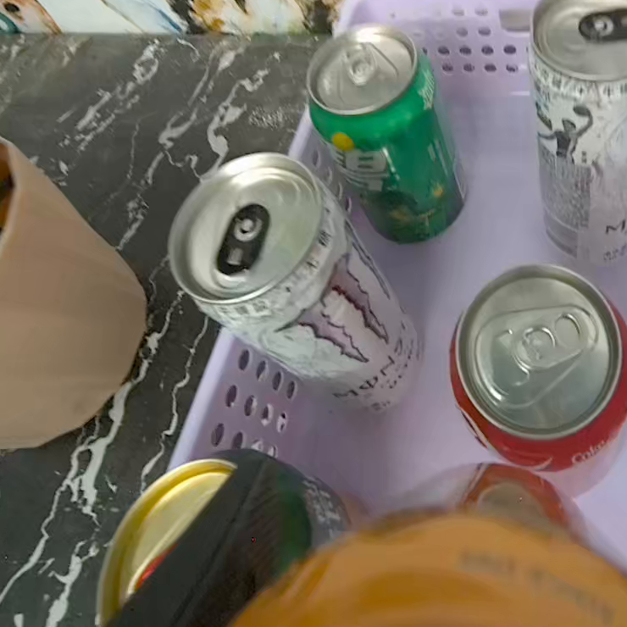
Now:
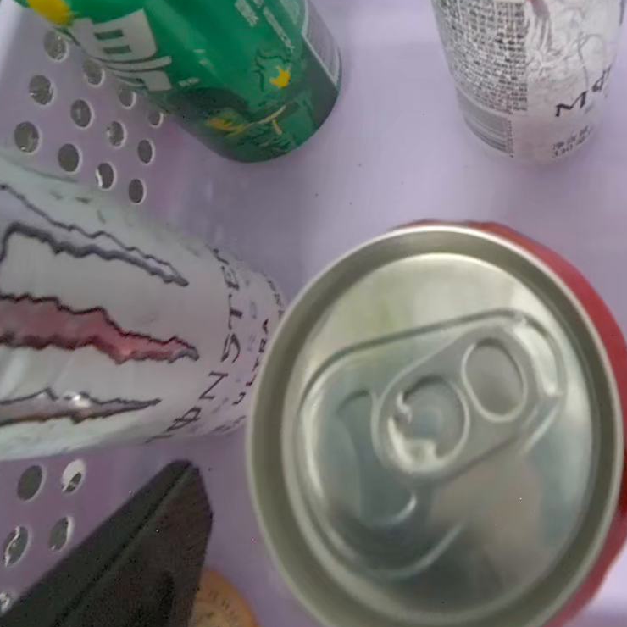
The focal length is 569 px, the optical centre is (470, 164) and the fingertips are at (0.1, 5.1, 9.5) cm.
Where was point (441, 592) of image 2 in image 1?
[537, 416]
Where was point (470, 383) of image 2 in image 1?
[556, 332]
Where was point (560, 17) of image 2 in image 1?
[610, 176]
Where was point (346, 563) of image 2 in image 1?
[495, 399]
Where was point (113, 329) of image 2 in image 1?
[368, 306]
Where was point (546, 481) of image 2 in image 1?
[587, 376]
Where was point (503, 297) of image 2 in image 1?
[573, 299]
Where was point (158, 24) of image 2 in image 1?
[390, 156]
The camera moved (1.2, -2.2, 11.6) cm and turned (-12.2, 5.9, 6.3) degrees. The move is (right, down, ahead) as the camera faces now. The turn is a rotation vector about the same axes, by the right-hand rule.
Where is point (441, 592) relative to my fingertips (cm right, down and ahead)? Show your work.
Same point in image 1: (537, 416)
Lens distortion: small
Without the rotation = (537, 416) rotated by (12.2, -5.9, -6.3) degrees = (494, 275)
Shift in y = 275 - 592 = -317 px
Pixels from centre = 275 - 164 = 111 px
Depth = (focal length · move down - pixels from centre · move ahead) / shift = (569 · (-2.2) - 111 · 11.6) / (-317) = (-1251.8 - 1287.6) / (-317) = -2539.4 / (-317) = 8.0 cm
Right of the camera ≈ -0.4 cm
Down from the camera ≈ 5.6 cm
From the fingertips = (right, down, depth) - fingertips = (-0.4, 5.6, 8.0) - (0.1, 5.1, 9.5) = (-0.5, 0.5, -1.5) cm
If I closed now, would that point be between the fingertips? yes
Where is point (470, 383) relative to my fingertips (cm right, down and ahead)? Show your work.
Same point in image 1: (556, 332)
Lens distortion: small
Without the rotation = (556, 332) rotated by (12.2, -5.9, -6.3) degrees = (505, 199)
Shift in y = 199 - 383 = -184 px
Pixels from centre = 199 - 164 = 35 px
Depth = (focal length · move down - pixels from centre · move ahead) / shift = (569 · (-2.2) - 35 · 11.6) / (-184) = (-1251.8 - 406) / (-184) = -1657.8 / (-184) = 9.0 cm
Right of the camera ≈ 0.0 cm
Down from the camera ≈ 3.2 cm
From the fingertips = (right, down, depth) - fingertips = (0.0, 3.2, 9.0) - (0.1, 5.1, 9.5) = (-0.1, -1.9, -0.5) cm
If I closed now, would that point be between the fingertips? no
